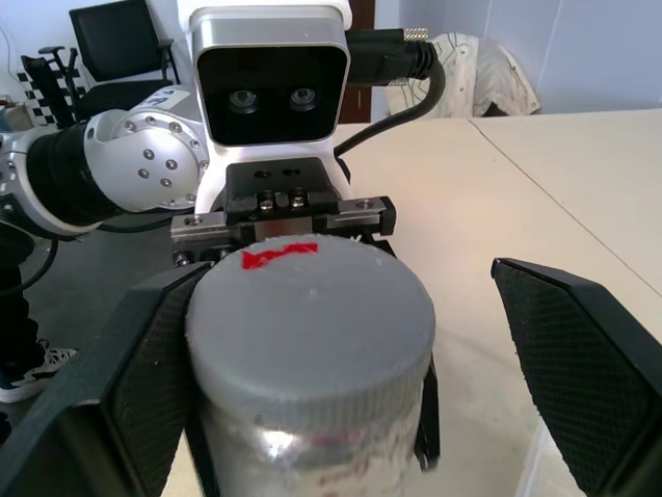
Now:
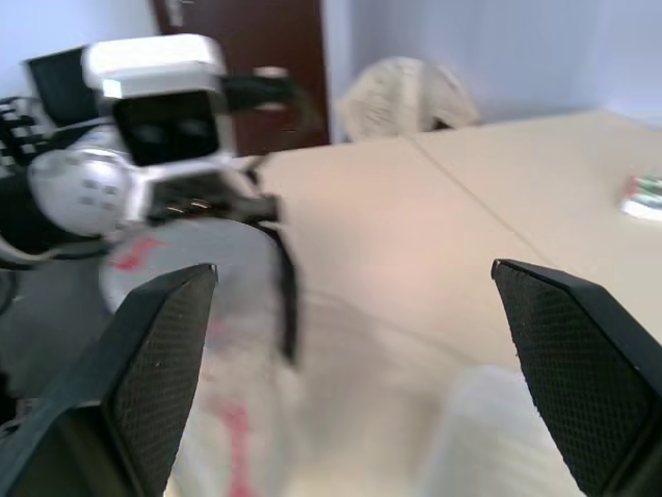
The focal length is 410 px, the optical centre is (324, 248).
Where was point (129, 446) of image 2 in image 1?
on the gripper
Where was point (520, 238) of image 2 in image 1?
[600, 249]
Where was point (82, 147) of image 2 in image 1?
[146, 109]
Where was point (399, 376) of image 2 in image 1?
[469, 399]
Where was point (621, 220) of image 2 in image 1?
out of view
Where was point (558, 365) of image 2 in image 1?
on the gripper
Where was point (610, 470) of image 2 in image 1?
on the gripper
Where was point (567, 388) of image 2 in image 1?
on the gripper
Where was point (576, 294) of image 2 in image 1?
on the gripper
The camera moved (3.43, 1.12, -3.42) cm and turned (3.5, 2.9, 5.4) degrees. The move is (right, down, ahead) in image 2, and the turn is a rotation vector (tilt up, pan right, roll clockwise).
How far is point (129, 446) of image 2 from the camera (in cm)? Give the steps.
In image 1: it moves with the camera, so can't triangulate
Estimated depth ≈ 6.0 cm
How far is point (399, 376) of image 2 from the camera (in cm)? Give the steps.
In image 1: (469, 399)
Lens distortion: small
Without the rotation = (469, 399) rotated by (-3.5, -2.9, -5.4) degrees = (464, 412)
Parallax in x = 464 − 399 = 65 px
Pixels from centre = 464 − 324 = 140 px
Depth = (focal length × move right − pixels from centre × move ahead) ÷ parallax = (410 × 3.43 − 140 × (-3.42)) ÷ 65 = (1406.3 − (-478.8)) ÷ 65 = 1885.1 ÷ 65 = 29.0 cm
